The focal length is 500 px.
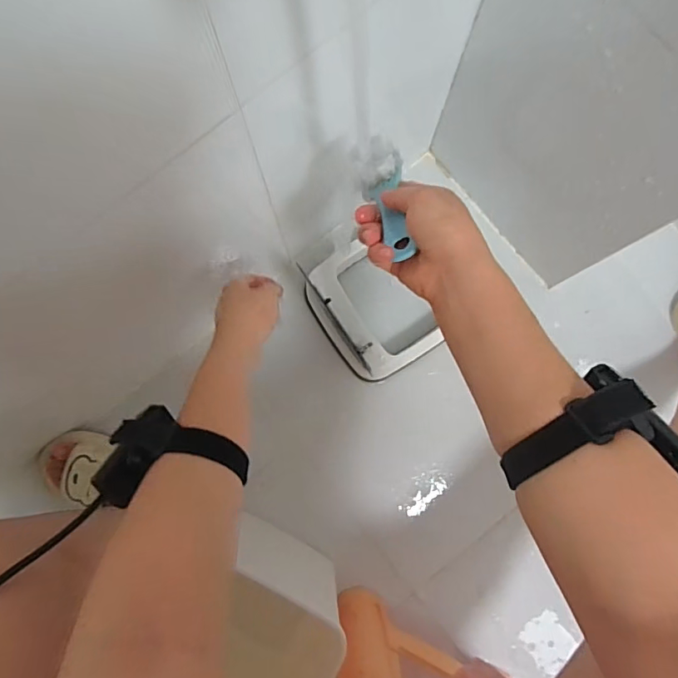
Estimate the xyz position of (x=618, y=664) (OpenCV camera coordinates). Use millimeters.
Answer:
(134, 156, 227)

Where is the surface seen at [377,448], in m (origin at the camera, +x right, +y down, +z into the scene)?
(0.061, 0.173, 0.768)

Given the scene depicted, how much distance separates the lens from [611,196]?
0.55 metres

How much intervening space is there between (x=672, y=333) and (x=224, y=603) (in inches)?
31.76

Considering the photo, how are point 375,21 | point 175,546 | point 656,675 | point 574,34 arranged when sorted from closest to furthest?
point 656,675 < point 175,546 < point 574,34 < point 375,21

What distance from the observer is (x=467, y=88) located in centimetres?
64.0

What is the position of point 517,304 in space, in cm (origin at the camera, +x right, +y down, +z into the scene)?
(11.2, -2.0, 31.1)

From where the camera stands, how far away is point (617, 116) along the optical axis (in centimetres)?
47.9

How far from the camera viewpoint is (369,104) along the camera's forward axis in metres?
0.71

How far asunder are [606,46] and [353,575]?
2.350 ft

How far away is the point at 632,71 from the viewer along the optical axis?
0.44 metres

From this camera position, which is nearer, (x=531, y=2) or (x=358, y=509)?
(x=531, y=2)

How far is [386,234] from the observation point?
1.292ft

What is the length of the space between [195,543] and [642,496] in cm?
23.9

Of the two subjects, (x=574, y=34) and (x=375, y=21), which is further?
(x=375, y=21)

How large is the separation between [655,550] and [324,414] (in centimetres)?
56.8

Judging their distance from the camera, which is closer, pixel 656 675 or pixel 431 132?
pixel 656 675

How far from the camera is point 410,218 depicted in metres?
0.36

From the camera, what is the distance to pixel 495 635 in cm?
69.7

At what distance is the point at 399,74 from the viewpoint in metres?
0.67

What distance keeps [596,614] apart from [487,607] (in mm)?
541

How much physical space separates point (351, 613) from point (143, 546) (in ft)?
1.62

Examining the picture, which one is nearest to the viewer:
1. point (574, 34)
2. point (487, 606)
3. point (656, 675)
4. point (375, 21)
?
point (656, 675)
